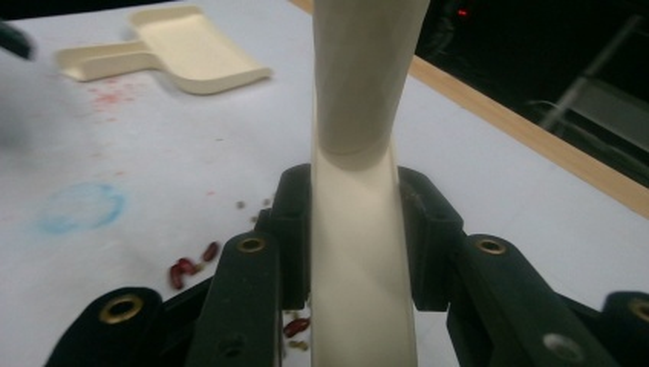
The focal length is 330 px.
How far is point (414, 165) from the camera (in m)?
0.320
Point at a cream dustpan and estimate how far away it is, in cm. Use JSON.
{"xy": [181, 48], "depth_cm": 39.0}
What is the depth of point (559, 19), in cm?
133.8
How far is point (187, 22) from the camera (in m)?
0.433
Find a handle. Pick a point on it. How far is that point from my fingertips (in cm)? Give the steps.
Where the fingertips would meet: pixel (350, 202), depth ≈ 11.2 cm
Handle: pixel (91, 63), depth ≈ 31.4 cm
Ahead = object depth - fingertip depth = 31.4 - 11.2 = 20.2 cm
Right of the fingertips ≈ -23.0 cm
Down from the fingertips ≈ -12.1 cm
Straight-line distance = sqrt(ahead^2 + right^2 + down^2) = sqrt(20.2^2 + (-23.0)^2 + (-12.1)^2) = 32.9 cm
